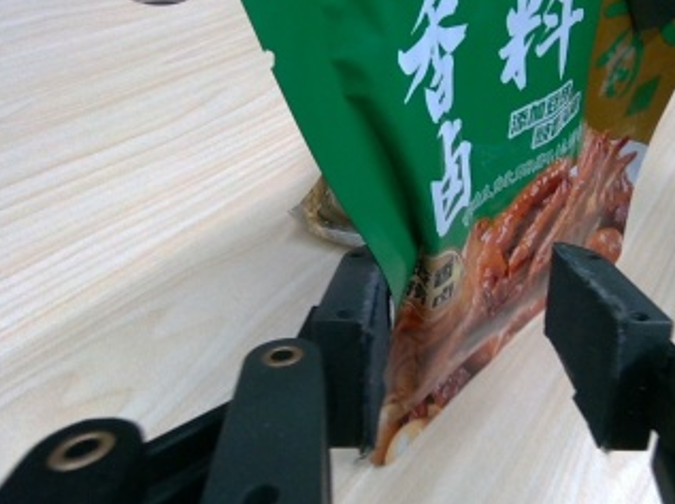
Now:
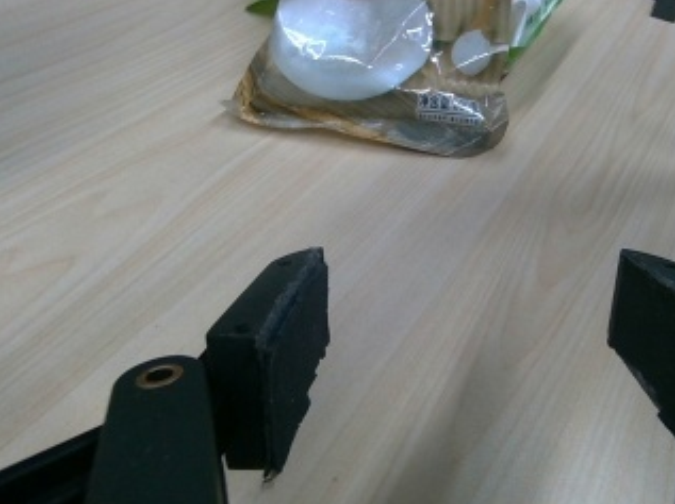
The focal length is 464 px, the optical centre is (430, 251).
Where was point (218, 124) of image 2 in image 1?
[284, 230]
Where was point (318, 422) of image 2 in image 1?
out of view
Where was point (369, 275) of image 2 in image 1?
[435, 438]
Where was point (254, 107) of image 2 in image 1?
[321, 215]
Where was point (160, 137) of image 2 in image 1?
[224, 242]
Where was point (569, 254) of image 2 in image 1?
hidden
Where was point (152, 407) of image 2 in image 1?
on the gripper
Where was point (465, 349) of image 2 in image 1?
out of view
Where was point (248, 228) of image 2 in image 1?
hidden
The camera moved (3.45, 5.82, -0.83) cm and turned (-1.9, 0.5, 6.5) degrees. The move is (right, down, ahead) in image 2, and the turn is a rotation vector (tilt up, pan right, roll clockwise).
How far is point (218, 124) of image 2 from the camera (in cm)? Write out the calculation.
In image 1: (284, 230)
Lens distortion: small
Without the rotation = (284, 230) rotated by (1.9, -0.5, -6.5) degrees = (277, 231)
Disparity in y = 231 - 124 = 107 px
Pixels from centre = 231 - 251 = -20 px
Depth = (focal length × move down - pixels from centre × move ahead) / disparity = (464 × 5.82 - (-20) × (-0.83)) / 107 = (2700.48 - 16.6) / 107 = 2683.88 / 107 = 25.1 cm
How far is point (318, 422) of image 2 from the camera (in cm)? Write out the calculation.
In image 1: out of view, so can't triangulate
Depth by eye ≈ 15.6 cm
